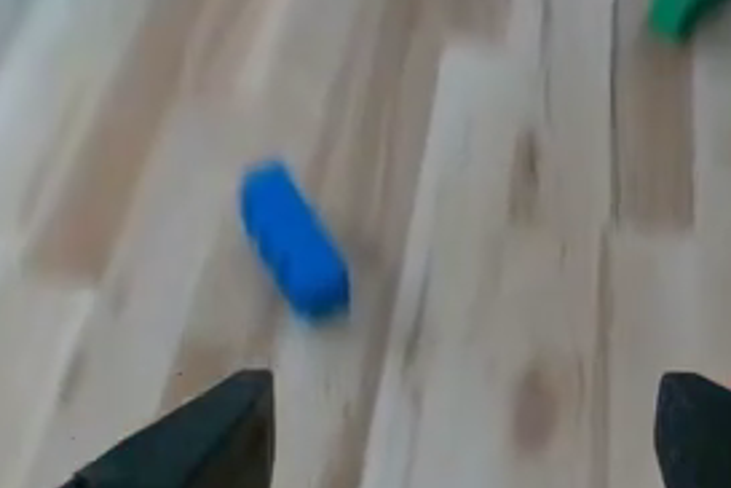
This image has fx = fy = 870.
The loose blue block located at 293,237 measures 3 cm across.
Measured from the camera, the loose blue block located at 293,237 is 36 cm away.
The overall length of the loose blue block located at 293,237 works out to 7 cm.
